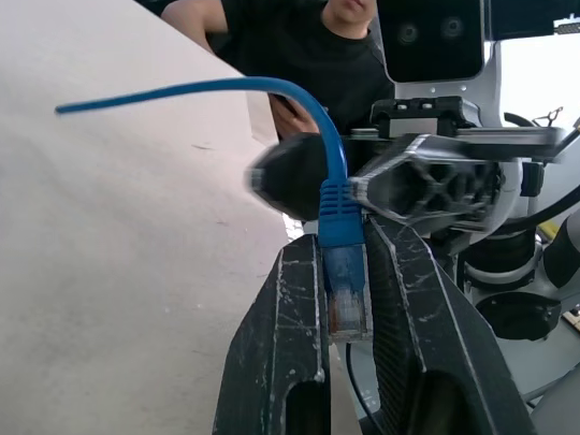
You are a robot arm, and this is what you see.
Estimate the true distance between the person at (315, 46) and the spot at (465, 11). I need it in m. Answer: 0.823 m
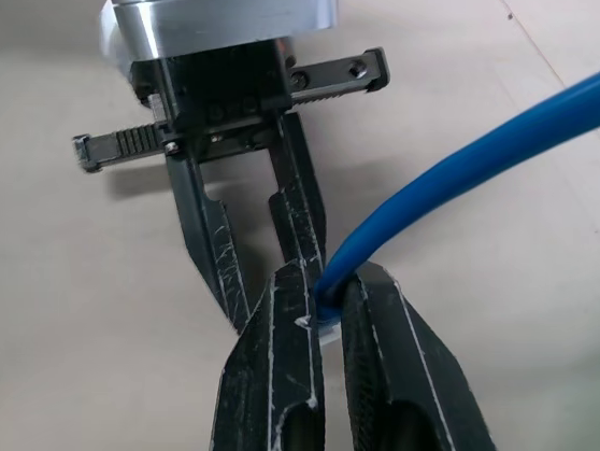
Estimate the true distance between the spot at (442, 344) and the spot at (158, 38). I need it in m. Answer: 0.083 m
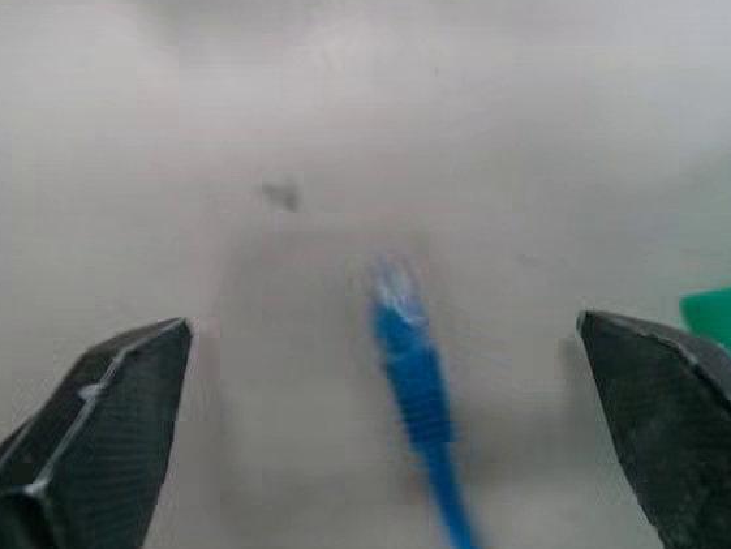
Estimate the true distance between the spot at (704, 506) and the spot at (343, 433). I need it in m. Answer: 0.064 m
